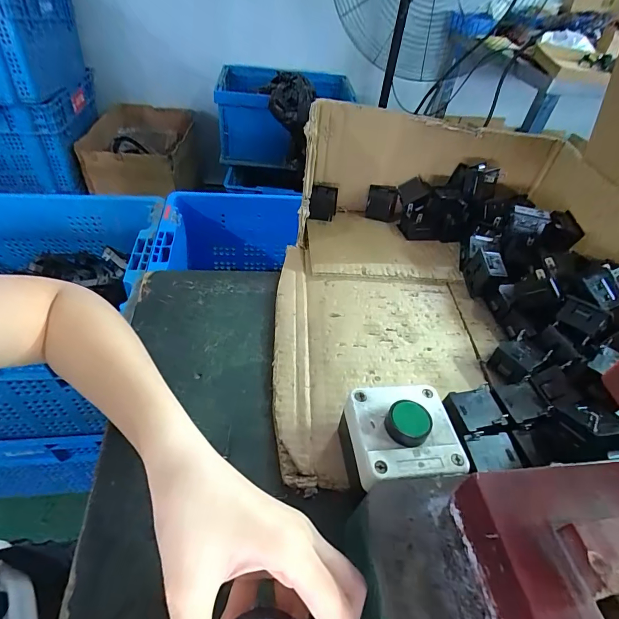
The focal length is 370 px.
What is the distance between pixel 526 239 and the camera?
1.467ft

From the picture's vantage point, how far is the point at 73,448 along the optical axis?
738 mm

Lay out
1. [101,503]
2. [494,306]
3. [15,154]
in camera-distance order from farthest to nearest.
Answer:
[15,154]
[494,306]
[101,503]

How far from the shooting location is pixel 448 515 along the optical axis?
208mm

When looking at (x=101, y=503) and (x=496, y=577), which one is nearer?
(x=496, y=577)

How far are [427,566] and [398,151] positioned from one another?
502 millimetres

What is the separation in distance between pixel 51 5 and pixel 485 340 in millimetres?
1664

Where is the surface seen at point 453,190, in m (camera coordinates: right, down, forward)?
(0.184, -0.153, 0.479)

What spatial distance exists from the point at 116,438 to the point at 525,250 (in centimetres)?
46.0

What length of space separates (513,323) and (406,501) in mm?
250

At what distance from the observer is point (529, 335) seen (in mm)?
369

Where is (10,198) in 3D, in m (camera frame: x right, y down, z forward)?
(-0.602, -0.224, 0.753)

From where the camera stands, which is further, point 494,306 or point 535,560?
point 494,306

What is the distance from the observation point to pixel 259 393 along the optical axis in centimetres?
32.1

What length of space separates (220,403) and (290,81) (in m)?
1.249

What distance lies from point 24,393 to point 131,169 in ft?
3.415

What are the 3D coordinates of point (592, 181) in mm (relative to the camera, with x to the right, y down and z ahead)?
(344, -156, 455)

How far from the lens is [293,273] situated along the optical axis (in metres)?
0.422

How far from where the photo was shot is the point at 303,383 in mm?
329

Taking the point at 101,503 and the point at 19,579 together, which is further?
the point at 19,579

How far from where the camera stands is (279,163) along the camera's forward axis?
1476mm

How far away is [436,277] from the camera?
1.451ft

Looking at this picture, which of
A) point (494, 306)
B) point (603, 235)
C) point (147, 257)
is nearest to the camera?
point (494, 306)
